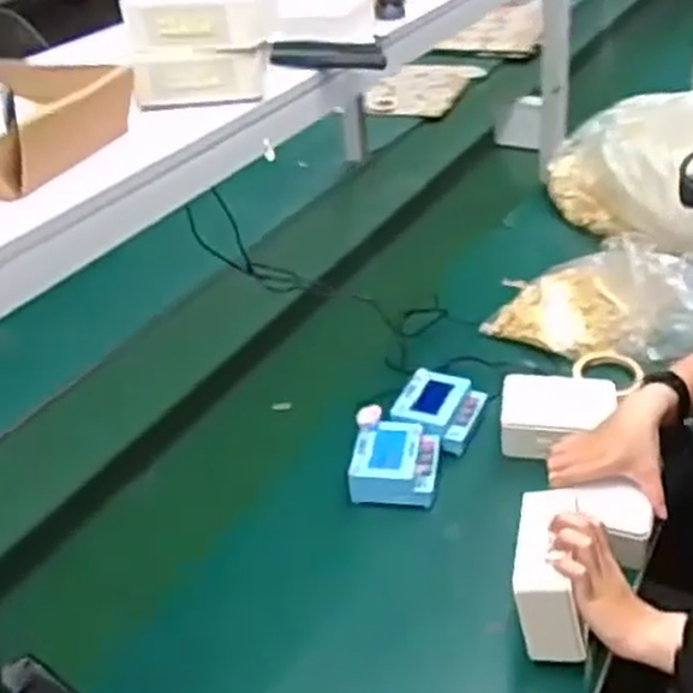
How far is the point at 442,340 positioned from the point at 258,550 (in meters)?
0.450

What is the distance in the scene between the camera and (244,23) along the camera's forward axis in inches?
35.04

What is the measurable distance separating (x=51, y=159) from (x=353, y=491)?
50.6cm

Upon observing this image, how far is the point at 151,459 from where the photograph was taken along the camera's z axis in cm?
123.6

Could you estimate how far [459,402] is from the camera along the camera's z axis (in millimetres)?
1141

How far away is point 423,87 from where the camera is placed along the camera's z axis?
223.6 centimetres

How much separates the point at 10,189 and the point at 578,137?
1.194m

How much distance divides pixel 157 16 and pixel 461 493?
621 millimetres

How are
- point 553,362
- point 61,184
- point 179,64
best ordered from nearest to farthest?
point 61,184
point 179,64
point 553,362

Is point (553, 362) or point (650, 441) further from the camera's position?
point (553, 362)

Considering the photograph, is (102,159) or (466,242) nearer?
(102,159)

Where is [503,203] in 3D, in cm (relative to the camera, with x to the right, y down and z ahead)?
(30.0, -27.2, 169.8)

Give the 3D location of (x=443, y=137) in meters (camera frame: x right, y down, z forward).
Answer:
(0.225, -0.482, 2.055)

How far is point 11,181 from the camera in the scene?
748 mm

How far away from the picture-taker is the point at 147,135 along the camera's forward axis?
2.870 ft

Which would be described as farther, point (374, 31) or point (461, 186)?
point (461, 186)

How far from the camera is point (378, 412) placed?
1106 mm

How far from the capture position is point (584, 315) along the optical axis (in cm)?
130.1

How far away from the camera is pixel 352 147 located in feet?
6.178

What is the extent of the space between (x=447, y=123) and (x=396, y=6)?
0.928 metres

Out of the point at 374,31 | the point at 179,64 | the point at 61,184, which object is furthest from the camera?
the point at 374,31

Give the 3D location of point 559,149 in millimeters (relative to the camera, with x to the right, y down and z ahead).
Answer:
(400, -371, 1669)

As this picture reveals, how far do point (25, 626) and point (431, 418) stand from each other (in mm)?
503
